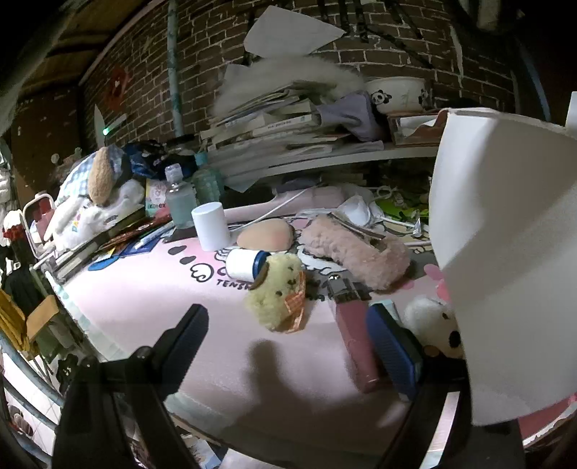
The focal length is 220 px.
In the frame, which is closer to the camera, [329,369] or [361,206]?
[329,369]

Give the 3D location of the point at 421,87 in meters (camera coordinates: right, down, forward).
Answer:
(0.213, -0.251, 0.236)

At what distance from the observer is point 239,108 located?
374 millimetres

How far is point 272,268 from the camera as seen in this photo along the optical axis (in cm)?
16.6

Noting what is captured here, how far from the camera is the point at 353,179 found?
0.361 metres

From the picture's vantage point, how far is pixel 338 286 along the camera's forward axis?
0.156 m

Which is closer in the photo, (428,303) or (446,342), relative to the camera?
(446,342)

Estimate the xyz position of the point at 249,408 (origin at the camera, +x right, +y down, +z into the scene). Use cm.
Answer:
(-2.2, 9.2, 9.7)

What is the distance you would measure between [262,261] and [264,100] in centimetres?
31.2

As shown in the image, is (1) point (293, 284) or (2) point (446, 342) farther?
(1) point (293, 284)

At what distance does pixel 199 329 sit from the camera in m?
0.100

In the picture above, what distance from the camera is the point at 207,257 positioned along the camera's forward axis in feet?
0.823

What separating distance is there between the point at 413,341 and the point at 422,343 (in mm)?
26

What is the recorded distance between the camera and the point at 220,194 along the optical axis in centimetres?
35.4

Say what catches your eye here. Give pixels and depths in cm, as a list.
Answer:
- upright white cylinder [211,226]: 24.3 cm
- long pink furry pouch [357,249]: 17.5 cm
- blue cap [259,264]: 18.0 cm
- tabletop [152,299]: 18.9 cm
- yellow fluffy chick toy [278,292]: 15.1 cm

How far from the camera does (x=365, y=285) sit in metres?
0.175

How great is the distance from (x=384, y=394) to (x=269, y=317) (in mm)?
88

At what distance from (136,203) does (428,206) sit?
490 millimetres
